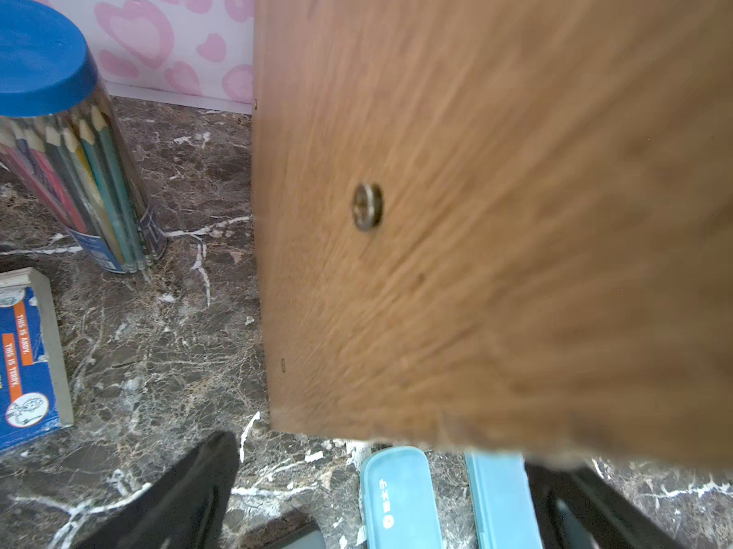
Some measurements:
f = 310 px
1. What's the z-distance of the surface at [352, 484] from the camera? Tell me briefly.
The estimated depth of the surface at [352, 484] from the camera is 31.9 centimetres.
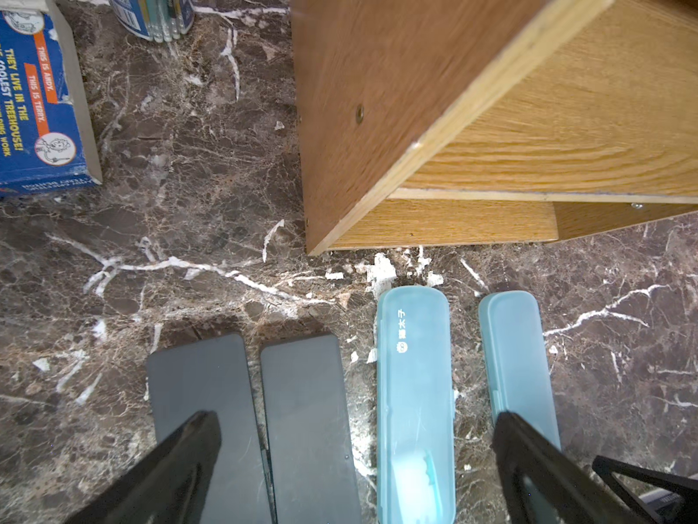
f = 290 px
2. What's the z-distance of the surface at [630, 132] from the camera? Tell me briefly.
The estimated depth of the surface at [630, 132] from the camera is 18.0 centimetres.
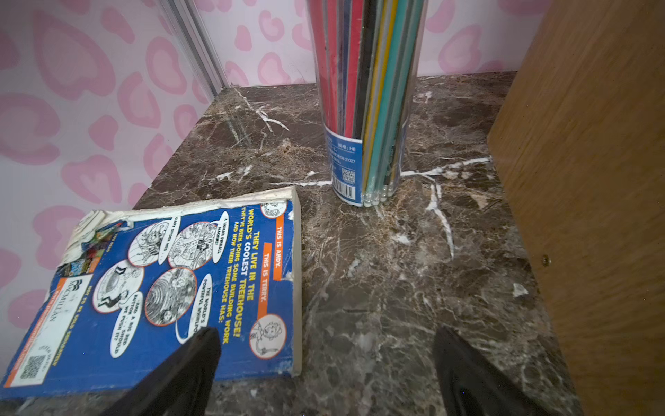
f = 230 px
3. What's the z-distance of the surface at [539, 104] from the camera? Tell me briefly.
The estimated depth of the surface at [539, 104] from the camera is 16.8 centimetres.
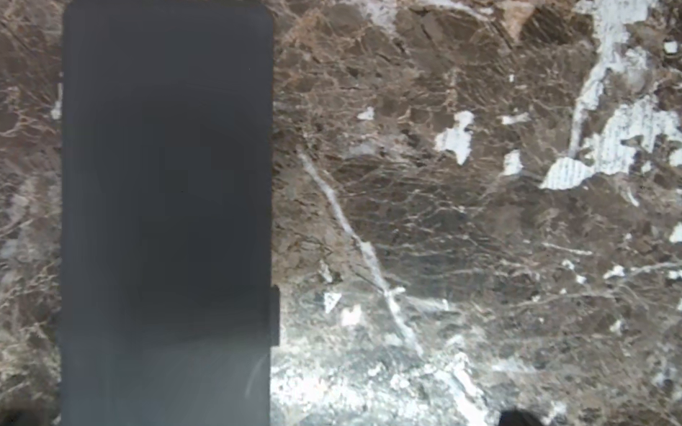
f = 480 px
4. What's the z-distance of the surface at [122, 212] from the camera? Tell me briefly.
The estimated depth of the surface at [122, 212] from the camera is 14.5 centimetres.
